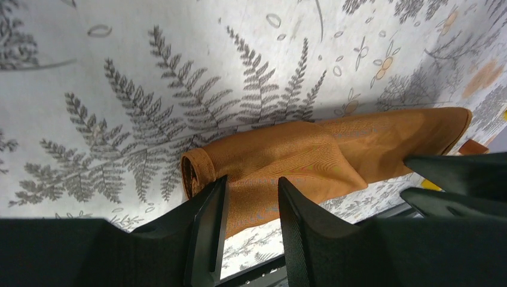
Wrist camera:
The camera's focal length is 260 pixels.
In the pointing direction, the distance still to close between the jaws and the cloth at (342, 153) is 28 mm.
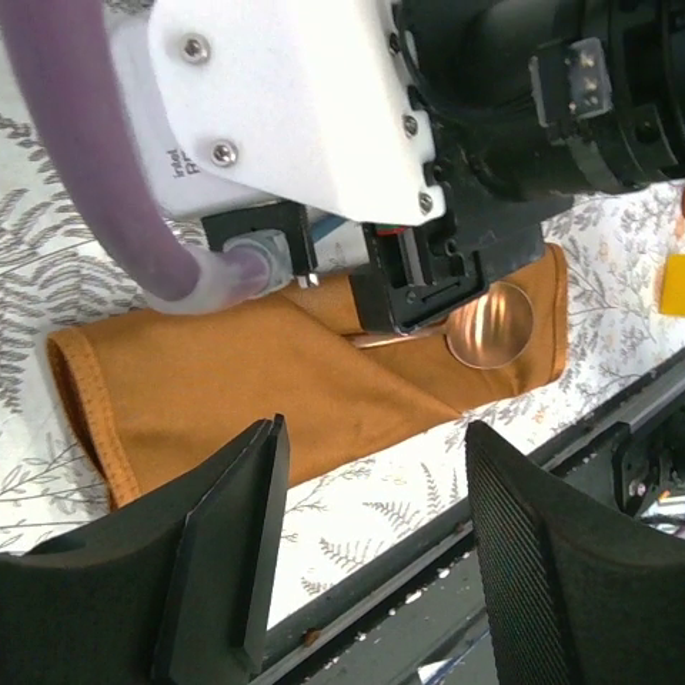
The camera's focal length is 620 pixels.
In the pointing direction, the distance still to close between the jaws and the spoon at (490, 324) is 139 mm.
